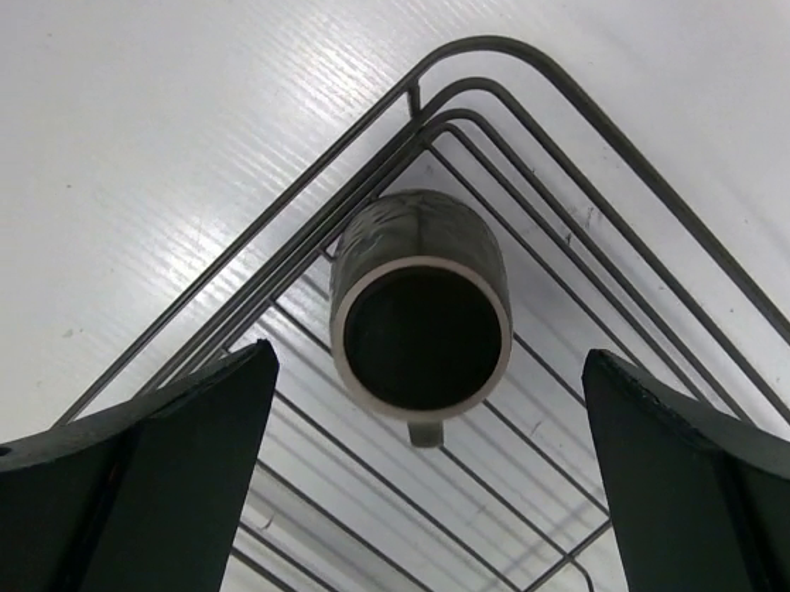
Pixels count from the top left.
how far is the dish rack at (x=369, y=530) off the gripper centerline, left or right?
Best guess: 3.6cm left.
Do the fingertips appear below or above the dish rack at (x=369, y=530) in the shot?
The fingertips appear above the dish rack at (x=369, y=530) in the shot.
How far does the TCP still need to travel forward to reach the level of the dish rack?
The dish rack: 0.5cm.
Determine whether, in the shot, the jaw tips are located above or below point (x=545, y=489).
In the shot, the jaw tips are above point (x=545, y=489).
